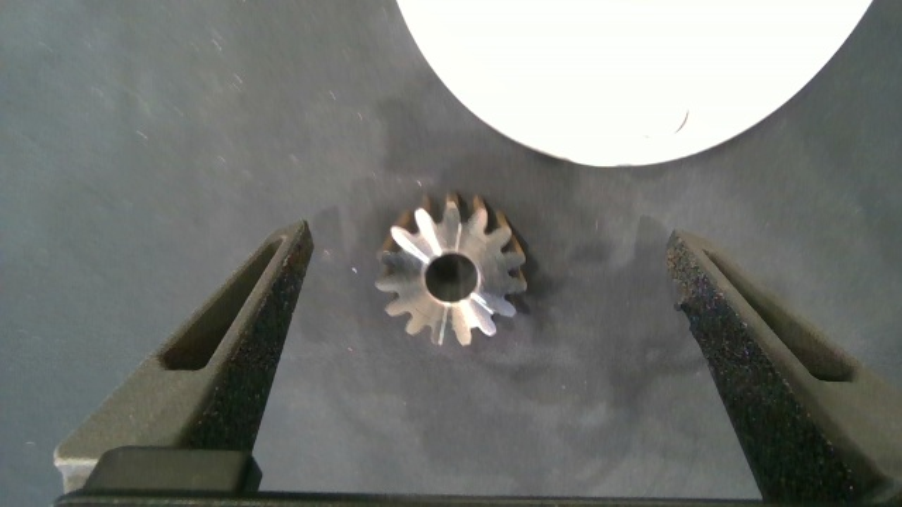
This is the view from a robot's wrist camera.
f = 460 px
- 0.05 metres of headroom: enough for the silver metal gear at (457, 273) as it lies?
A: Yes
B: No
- A
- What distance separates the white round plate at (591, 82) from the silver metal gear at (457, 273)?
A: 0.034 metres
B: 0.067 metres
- B
